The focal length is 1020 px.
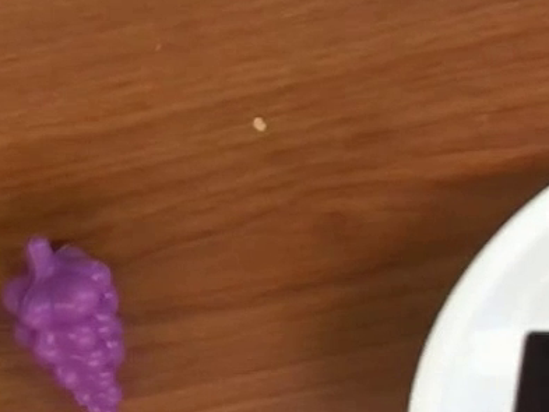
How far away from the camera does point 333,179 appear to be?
403 mm

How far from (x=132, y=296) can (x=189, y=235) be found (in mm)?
33

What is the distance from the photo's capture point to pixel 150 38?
0.373 meters

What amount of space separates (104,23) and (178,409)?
0.159 metres

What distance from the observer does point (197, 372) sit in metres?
0.415

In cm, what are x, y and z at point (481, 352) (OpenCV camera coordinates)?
(8.0, 5.9, 42.9)

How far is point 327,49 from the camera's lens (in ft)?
1.276

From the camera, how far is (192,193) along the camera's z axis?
0.392m

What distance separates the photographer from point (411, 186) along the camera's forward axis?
41.1 cm

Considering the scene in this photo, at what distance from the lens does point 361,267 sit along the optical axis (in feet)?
1.366

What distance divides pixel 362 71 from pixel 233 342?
0.380 feet

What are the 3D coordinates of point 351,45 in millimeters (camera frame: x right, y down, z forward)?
(26, -58, 391)

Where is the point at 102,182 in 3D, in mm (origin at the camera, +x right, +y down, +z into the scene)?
(-65, -9, 383)

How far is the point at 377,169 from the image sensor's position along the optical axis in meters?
0.406

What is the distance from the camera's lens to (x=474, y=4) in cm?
39.6

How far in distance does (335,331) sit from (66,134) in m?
0.135

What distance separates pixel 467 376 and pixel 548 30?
0.445 feet
